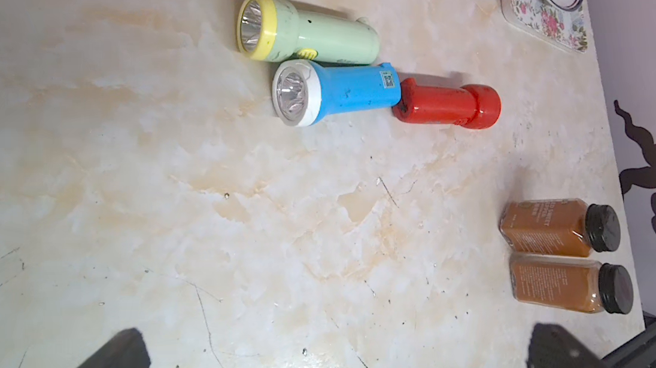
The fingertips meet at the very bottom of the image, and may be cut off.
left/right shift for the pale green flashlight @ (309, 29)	Left by 19 mm.
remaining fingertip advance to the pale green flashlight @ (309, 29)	243 mm.
